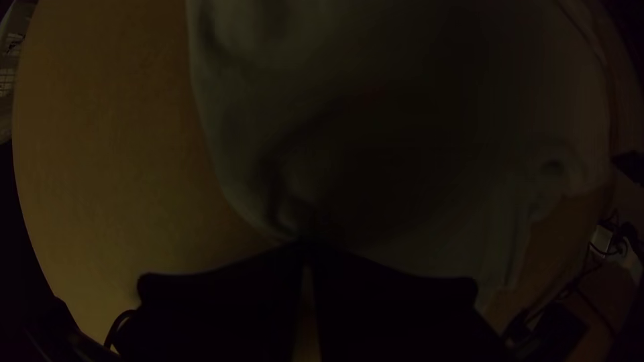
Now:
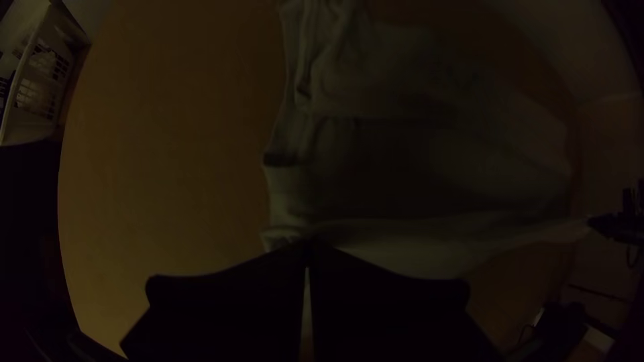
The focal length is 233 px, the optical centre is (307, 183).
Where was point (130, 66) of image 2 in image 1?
out of view
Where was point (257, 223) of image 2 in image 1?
[170, 19]
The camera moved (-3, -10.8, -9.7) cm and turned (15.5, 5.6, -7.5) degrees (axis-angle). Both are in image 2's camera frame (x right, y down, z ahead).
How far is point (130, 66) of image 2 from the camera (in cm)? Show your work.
In image 1: out of view, so can't triangulate
Depth ≈ 18.3 cm
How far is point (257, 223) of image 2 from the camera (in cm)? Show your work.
In image 1: (170, 19)
Lens distortion: too large to triangulate
Depth ≈ 19.7 cm
